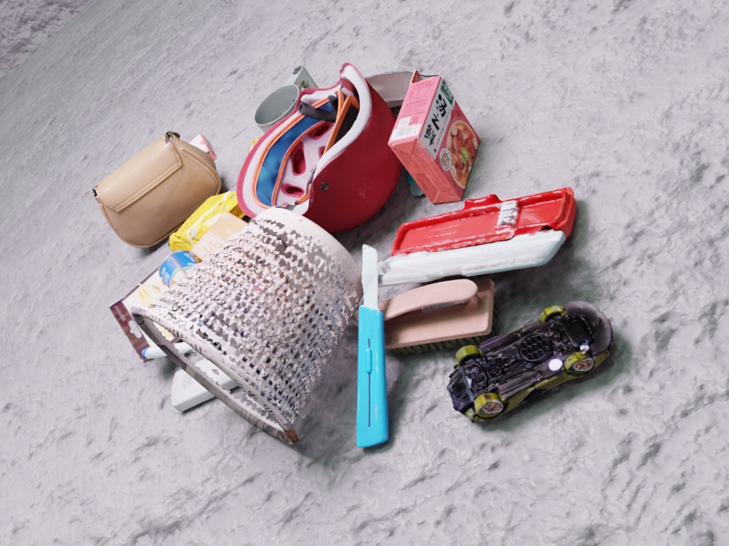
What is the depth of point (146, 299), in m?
0.968
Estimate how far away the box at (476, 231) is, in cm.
73.4
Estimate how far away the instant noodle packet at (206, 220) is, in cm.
109.0
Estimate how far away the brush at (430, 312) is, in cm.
72.1
